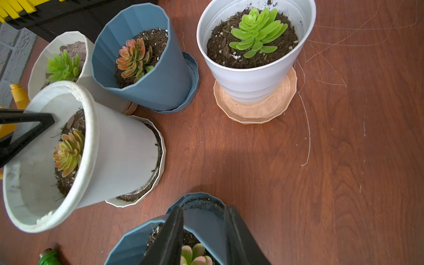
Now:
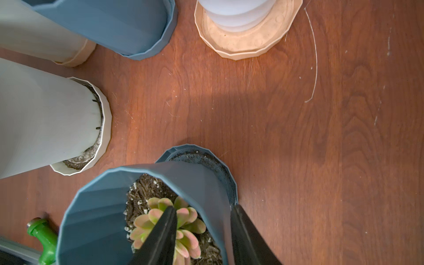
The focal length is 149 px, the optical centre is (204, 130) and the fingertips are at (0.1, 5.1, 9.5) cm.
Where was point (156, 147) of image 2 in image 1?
[172, 189]
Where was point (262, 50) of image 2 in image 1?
[266, 120]
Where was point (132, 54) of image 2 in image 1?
[162, 110]
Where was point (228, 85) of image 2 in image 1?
[238, 143]
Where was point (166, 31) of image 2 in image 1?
[190, 96]
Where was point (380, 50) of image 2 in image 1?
[358, 131]
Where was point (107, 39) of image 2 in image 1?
[148, 101]
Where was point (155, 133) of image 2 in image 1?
[173, 177]
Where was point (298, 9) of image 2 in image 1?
[294, 93]
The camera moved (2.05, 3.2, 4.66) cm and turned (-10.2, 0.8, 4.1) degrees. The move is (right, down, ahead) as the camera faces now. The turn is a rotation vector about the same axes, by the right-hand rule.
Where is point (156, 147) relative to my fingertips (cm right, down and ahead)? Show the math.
Match in image 1: (172, 189)
Lens distortion: small
With the camera's turn undone = (172, 189) rotated by (10.2, -0.8, -4.1) degrees = (175, 162)
Disparity in x = 175 - 156 = 19 px
Pixels from centre = 175 - 204 = -29 px
Depth = (focal length * move right - pixels from centre * move ahead) / disparity = (149 * 2.05 - (-29) * 4.66) / 19 = (305.45 - (-135.14)) / 19 = 440.59 / 19 = 23.2 cm
Right of the camera = (x - centre x) * depth / focal length = (156 - 204) * 23.2 / 149 = -7.5 cm
Down from the camera = (y - centre y) * depth / focal length = (147 - 130) * 23.2 / 149 = 2.6 cm
Offset = (right, down, depth) - fingertips = (-7.5, 2.6, 23.2) - (0.1, 5.1, 9.5) = (-7.6, -2.5, 13.7) cm
Between the fingers? no
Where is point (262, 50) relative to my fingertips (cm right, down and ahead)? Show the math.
Match in image 1: (266, 120)
Lens distortion: small, but non-square pixels can throw off triangulation
Estimated depth ≈ 18.7 cm
Right of the camera ≈ 7.4 cm
Down from the camera ≈ -9.3 cm
Offset = (right, down, depth) - fingertips = (7.4, -9.3, 18.7) - (0.1, 5.1, 9.5) = (7.3, -14.4, 9.2) cm
Between the fingers? no
